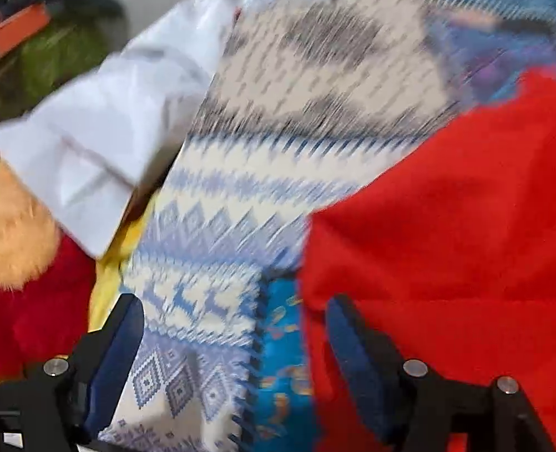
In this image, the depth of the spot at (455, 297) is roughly 0.151 m.
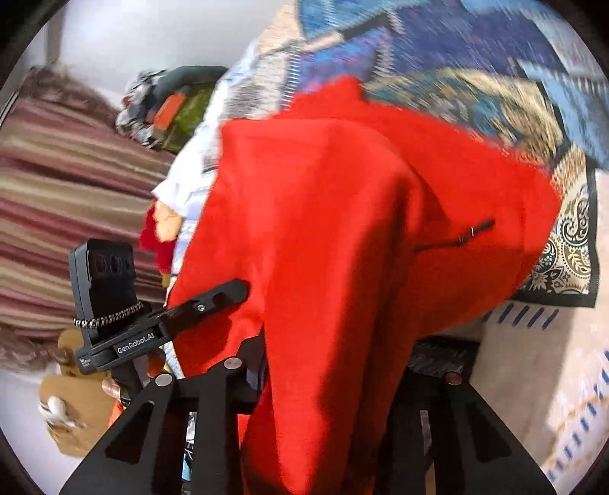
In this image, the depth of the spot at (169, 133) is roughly 1.172 m.
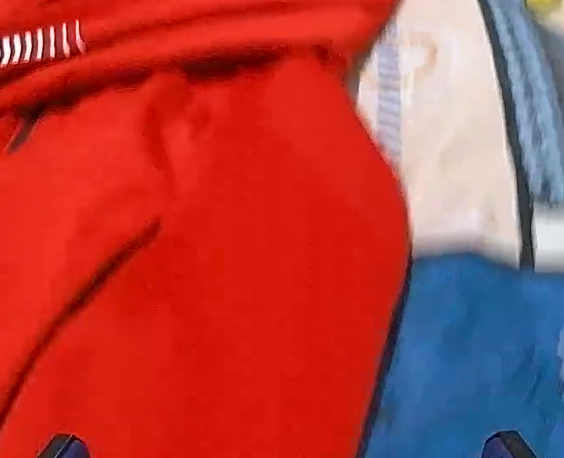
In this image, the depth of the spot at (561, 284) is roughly 0.201 m.
